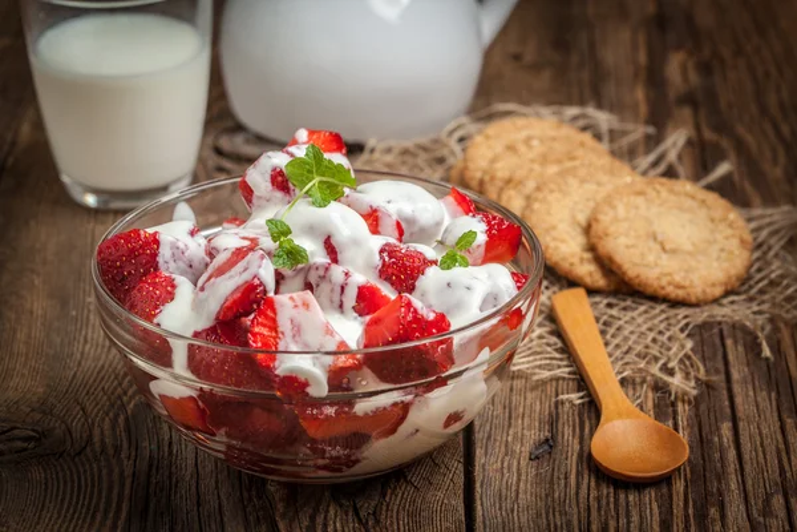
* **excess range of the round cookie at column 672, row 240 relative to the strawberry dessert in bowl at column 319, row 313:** 8 in
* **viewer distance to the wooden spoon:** 26 in
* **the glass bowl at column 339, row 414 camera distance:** 22 in
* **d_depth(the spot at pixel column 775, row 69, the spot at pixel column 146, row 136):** 7 in
